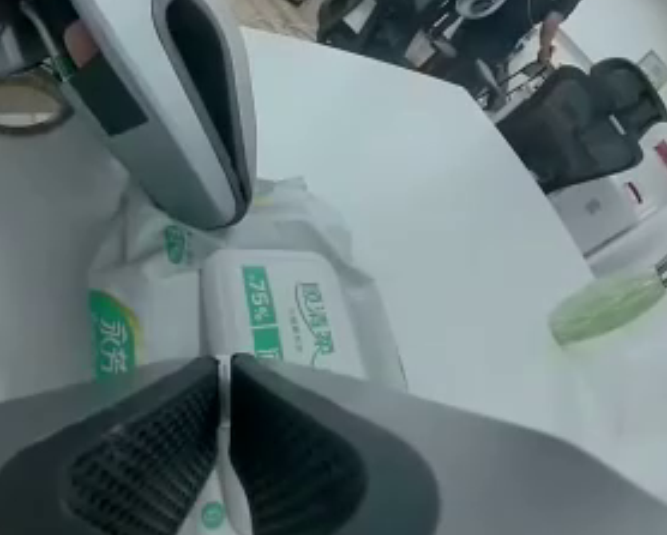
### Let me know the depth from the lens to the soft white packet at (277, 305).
136 millimetres.

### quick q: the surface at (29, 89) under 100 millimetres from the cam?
Nope.

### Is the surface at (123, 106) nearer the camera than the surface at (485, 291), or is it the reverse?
The surface at (123, 106).

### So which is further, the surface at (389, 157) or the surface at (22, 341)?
The surface at (389, 157).

